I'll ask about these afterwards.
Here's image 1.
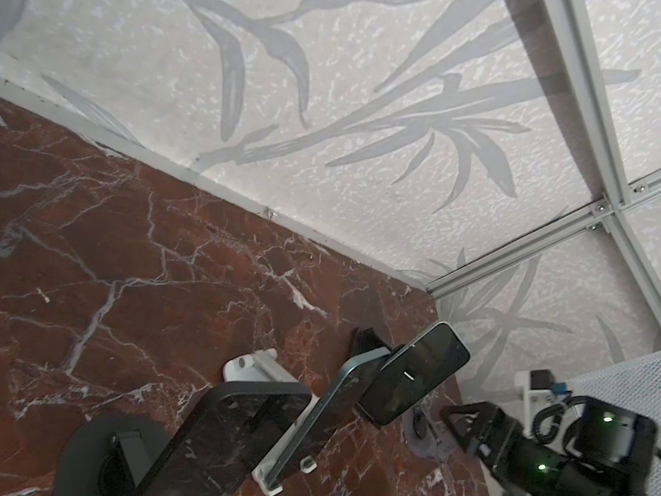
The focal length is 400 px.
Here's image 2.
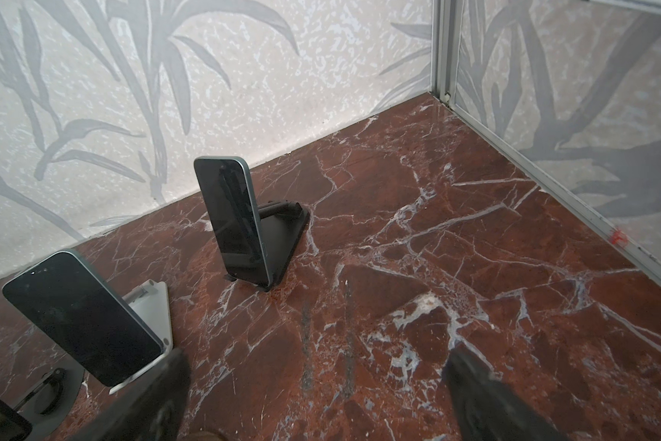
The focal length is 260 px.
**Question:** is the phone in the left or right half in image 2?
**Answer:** left

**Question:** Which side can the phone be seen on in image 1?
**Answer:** right

